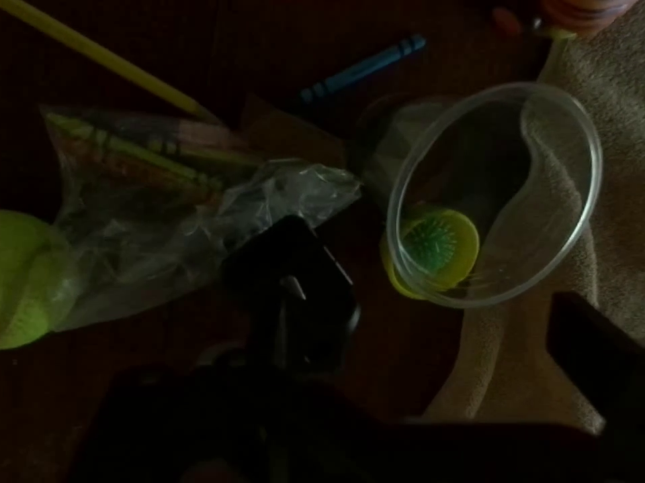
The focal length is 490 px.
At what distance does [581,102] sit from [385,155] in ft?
0.452

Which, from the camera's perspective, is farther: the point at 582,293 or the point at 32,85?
the point at 582,293

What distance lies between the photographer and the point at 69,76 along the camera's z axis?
231 millimetres

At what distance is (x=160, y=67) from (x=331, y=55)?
8.6 cm

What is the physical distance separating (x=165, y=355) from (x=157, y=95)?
16.1 centimetres

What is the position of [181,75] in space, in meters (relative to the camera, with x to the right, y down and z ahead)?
(-0.070, -0.082, 0.244)

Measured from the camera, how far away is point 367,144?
0.886 ft

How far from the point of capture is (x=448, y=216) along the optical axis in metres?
0.283

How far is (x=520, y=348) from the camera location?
0.377 metres

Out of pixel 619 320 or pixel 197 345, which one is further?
pixel 619 320

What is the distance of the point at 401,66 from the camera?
0.272m

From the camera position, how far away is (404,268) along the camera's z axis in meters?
0.198

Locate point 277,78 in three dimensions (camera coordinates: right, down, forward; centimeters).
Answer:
(-2.3, -8.5, 25.7)

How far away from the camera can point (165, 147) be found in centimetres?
23.4

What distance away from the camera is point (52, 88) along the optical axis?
23.1 centimetres

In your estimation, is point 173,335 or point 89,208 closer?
point 89,208

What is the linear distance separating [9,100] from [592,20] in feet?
0.927
